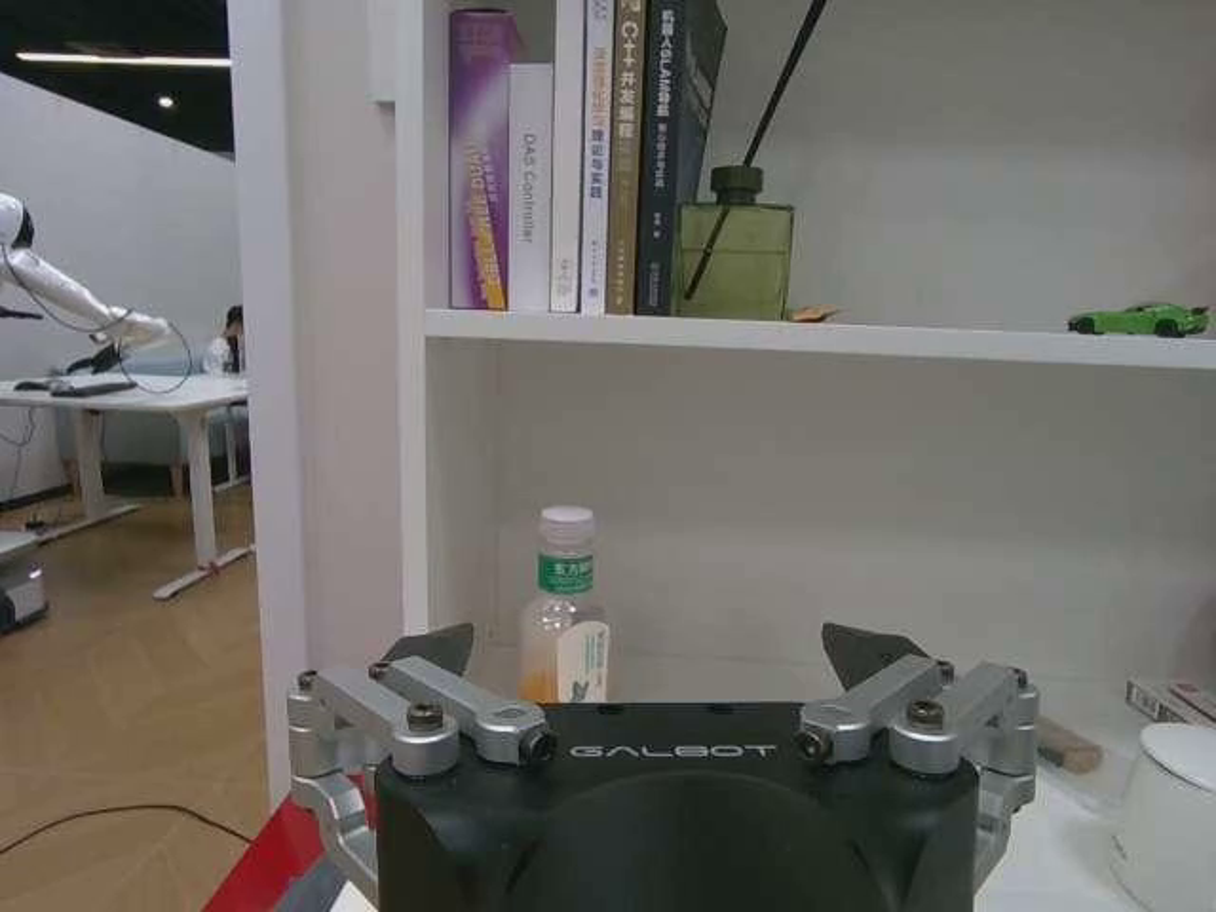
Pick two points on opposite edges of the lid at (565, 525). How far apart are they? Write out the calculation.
True size ~ 3.8 cm
Edges: (540, 525), (593, 525)
Apparent size = 593 - 540 = 53 px
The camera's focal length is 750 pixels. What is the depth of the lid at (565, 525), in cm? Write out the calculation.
Distance = focal length * true size / apparent size = 750 * 3.8 / 53 = 53.8 cm
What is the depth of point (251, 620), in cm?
265.0
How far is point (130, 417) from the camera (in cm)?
402.2
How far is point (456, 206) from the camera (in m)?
0.536
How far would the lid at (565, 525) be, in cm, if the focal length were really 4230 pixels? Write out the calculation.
Distance = focal length * true size / apparent size = 4230 * 3.8 / 53 = 303.3 cm
